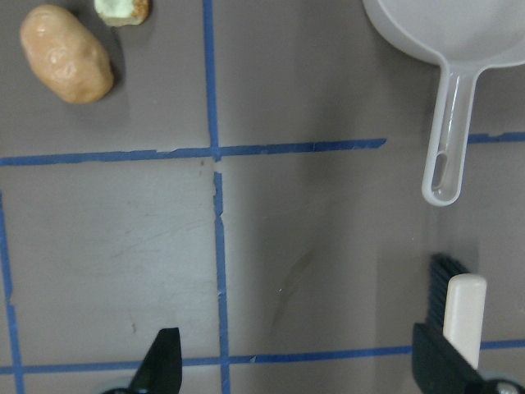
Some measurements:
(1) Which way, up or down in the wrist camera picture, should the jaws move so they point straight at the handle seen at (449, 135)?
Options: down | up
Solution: up
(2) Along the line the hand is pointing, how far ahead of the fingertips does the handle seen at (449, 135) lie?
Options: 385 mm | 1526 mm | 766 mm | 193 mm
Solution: 193 mm
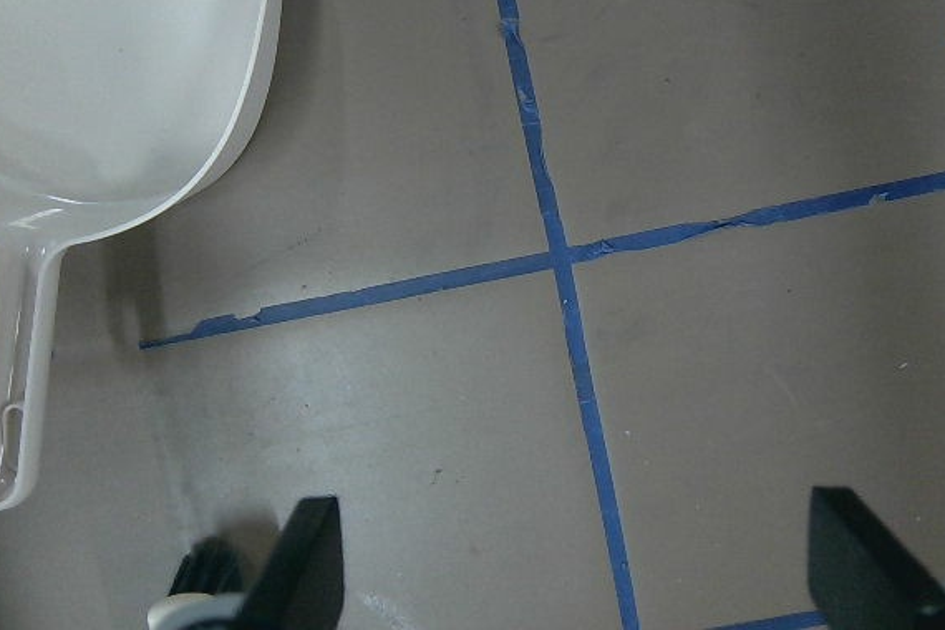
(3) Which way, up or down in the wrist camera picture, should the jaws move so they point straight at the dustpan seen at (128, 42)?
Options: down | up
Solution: up
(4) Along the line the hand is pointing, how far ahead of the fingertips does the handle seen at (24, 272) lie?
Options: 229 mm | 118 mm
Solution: 229 mm
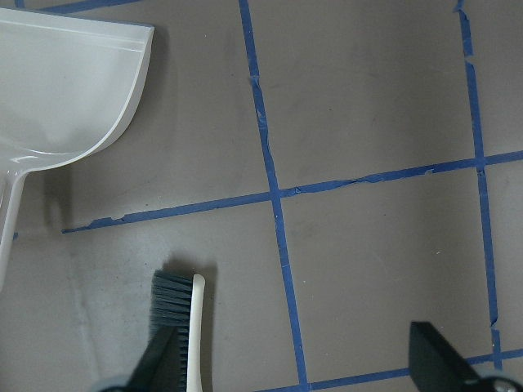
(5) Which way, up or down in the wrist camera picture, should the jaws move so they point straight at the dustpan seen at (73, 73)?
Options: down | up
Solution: up
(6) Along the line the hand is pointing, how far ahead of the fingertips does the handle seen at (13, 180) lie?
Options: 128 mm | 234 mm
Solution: 234 mm
